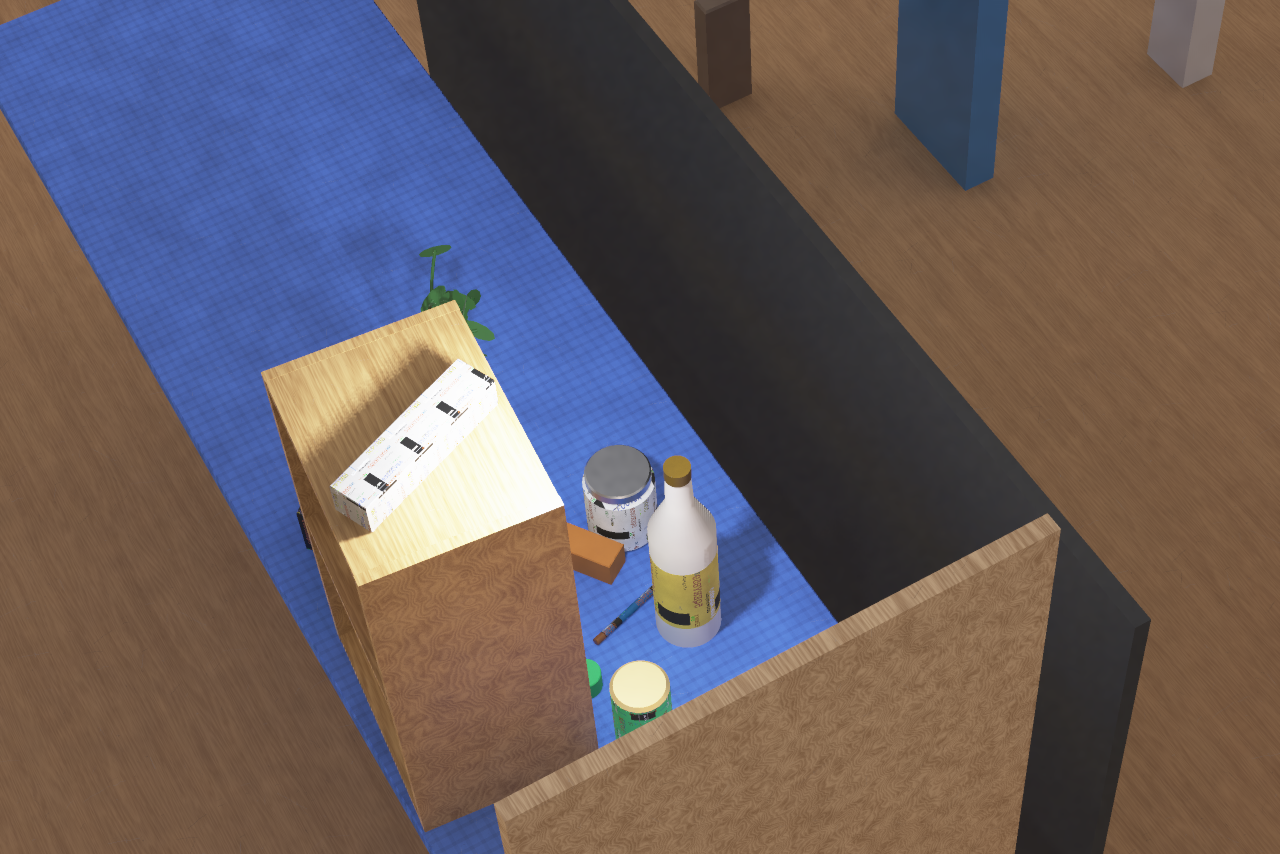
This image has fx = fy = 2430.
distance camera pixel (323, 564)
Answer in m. approx. 2.7 meters
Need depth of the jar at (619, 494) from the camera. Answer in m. approx. 2.8 meters
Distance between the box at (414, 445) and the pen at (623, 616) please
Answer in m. approx. 0.6 meters
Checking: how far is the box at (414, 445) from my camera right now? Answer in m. approx. 2.3 meters
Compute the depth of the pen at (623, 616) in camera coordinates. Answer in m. approx. 2.8 meters
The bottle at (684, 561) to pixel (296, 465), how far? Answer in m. approx. 0.4 meters
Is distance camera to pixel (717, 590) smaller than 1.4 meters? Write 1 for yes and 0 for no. 0
